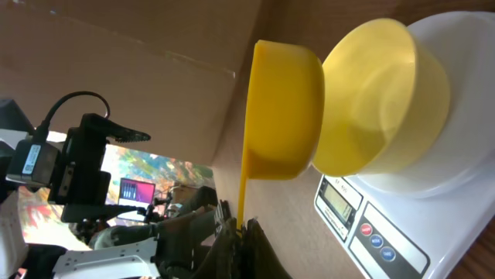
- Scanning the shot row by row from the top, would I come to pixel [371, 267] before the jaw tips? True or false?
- False.
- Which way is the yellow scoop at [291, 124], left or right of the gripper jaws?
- Relative to the gripper, the yellow scoop at [291, 124] is on the right.
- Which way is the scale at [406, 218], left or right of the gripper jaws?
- Relative to the gripper, the scale at [406, 218] is on the right.
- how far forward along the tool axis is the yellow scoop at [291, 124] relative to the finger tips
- The axial distance from the jaws to the yellow scoop at [291, 124] is 0.025 m.
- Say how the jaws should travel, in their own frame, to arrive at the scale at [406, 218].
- Using the gripper's own axes, the move from the fingertips to the scale at [406, 218] is 0.122 m to the right, 0.062 m down and 0.076 m forward.
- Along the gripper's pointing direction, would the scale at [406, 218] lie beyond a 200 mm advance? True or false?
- False.
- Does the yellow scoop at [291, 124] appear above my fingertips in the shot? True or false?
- True.
